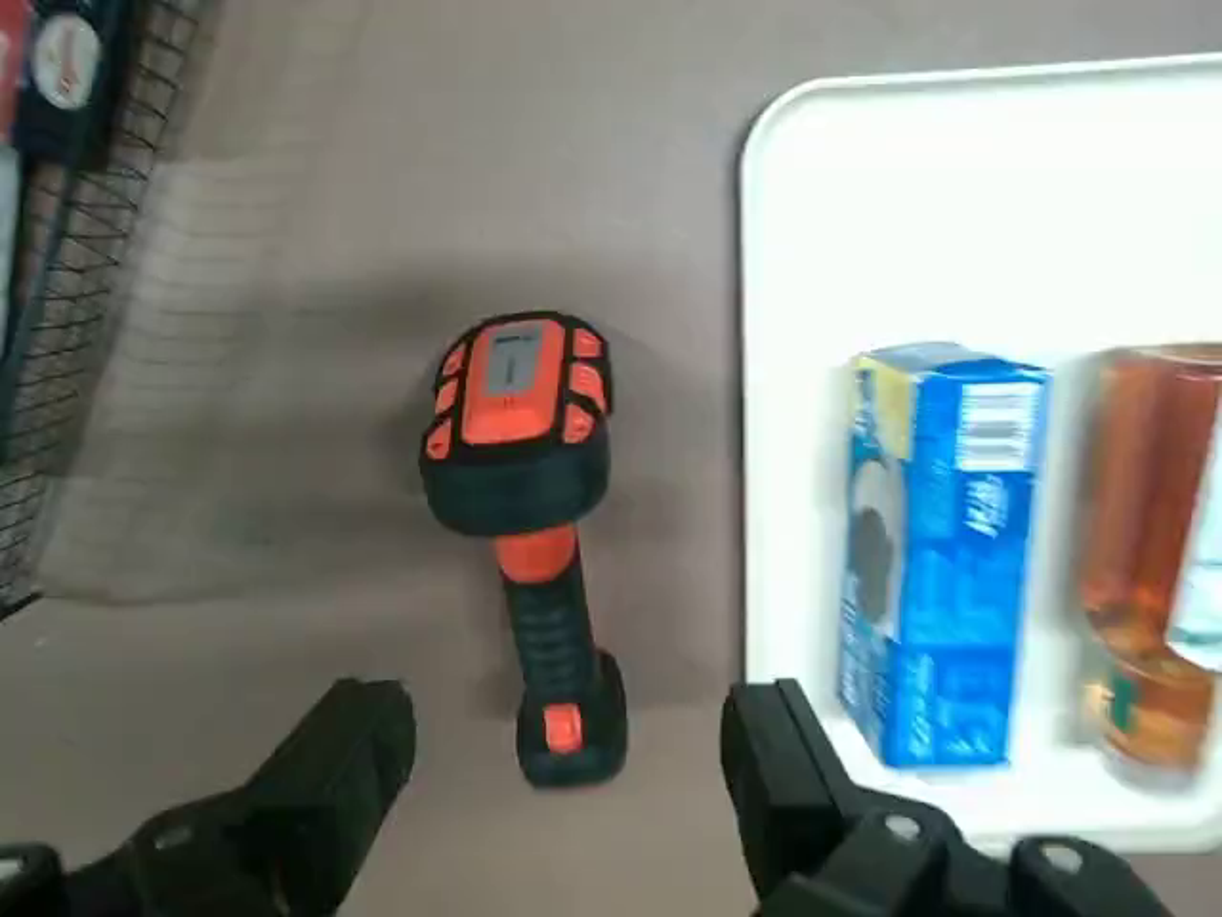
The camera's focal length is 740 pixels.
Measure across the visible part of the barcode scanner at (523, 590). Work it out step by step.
Physical size ≈ 19.6 cm
Opposite edges: (511, 316), (532, 782)
Apparent size = √((532 − 511)² + (782 − 316)²) = 466 px
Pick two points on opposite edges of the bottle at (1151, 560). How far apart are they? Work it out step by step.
Physical size ≈ 19.8 cm
Opposite edges: (1151, 348), (1151, 782)
Apparent size = 782 − 348 = 434 px
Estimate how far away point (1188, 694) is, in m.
0.32
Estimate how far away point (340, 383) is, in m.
0.34
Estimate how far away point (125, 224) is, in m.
0.32
